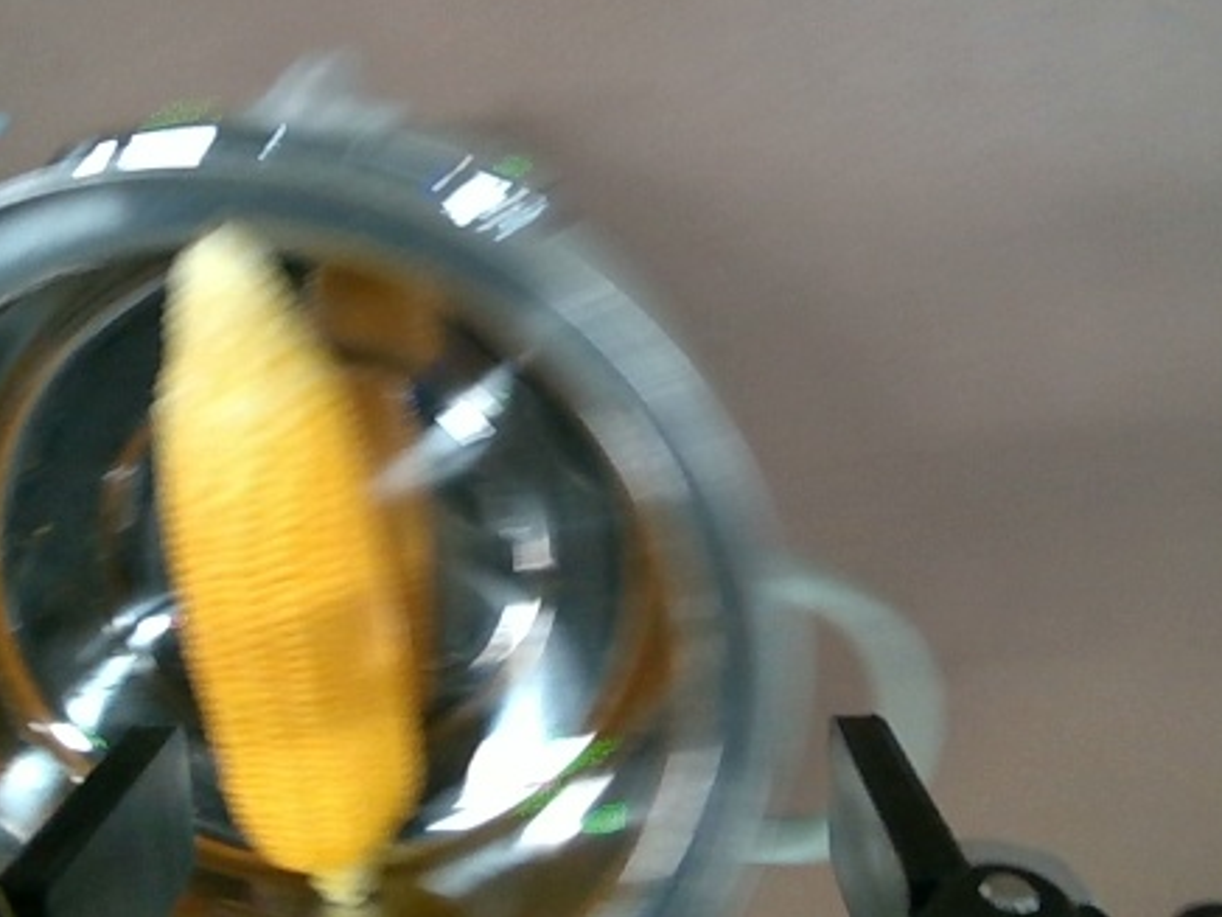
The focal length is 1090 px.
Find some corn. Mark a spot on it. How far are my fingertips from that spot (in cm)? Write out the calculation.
Where the fingertips would meet: at (515, 736), depth ~ 16.4 cm
Corn: at (287, 573), depth ~ 22.9 cm
Ahead = object depth - fingertip depth = 22.9 - 16.4 = 6.5 cm
Right of the fingertips ~ -5.3 cm
Down from the fingertips ~ -1.1 cm
Distance = sqrt(ahead**2 + right**2 + down**2) = sqrt(6.5**2 + (-5.3)**2 + (-1.1)**2) = 8.5 cm
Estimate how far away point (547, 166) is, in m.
0.337
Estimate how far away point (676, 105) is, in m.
0.334
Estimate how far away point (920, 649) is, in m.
0.360
